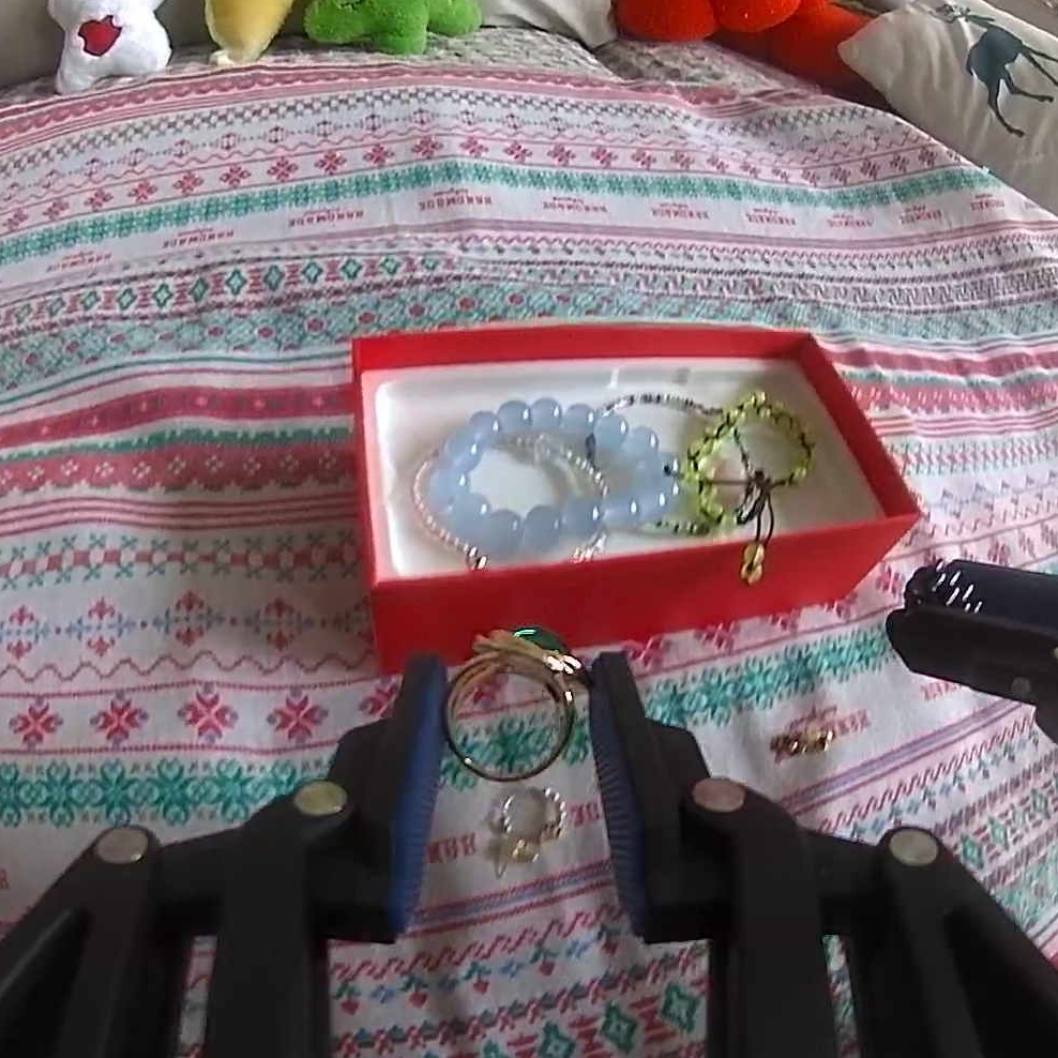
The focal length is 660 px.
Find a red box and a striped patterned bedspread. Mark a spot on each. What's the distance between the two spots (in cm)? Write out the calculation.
Red box: at (676, 586), depth ≈ 19.2 cm
Striped patterned bedspread: at (27, 576), depth ≈ 18.0 cm
Offset across the image ≈ 21.4 cm
Depth offset = 19.2 − 18.0 = 1.2 cm
Straight-line distance = √(offset across the image² + depth offset²) = √(21.4² + 1.2²) = 21.4 cm
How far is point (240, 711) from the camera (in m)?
0.182
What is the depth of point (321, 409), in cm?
25.5
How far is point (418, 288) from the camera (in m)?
0.281
